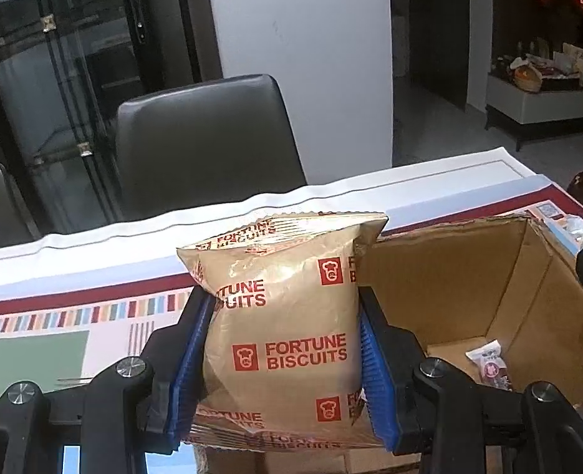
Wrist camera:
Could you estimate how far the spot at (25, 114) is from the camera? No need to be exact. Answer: Somewhere near 116 cm.
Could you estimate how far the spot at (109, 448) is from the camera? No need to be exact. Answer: Somewhere near 5 cm.
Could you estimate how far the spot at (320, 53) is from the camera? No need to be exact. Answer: Somewhere near 116 cm.
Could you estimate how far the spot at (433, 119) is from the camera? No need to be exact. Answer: Somewhere near 249 cm.
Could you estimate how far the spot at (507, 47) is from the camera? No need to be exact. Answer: Somewhere near 197 cm.
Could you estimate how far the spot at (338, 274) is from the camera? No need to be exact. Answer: Somewhere near 10 cm.
